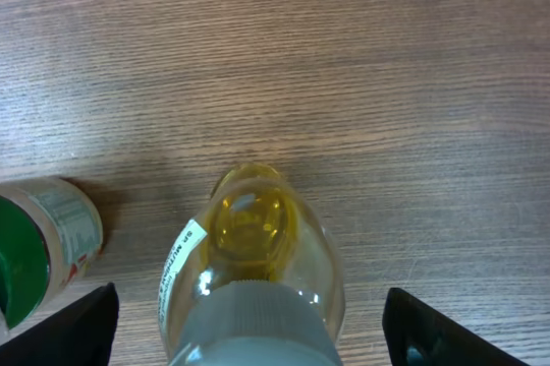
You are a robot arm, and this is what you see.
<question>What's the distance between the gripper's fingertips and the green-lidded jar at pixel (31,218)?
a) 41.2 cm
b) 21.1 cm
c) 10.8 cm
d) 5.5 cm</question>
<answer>c)</answer>
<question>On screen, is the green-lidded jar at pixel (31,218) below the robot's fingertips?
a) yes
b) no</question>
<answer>b)</answer>
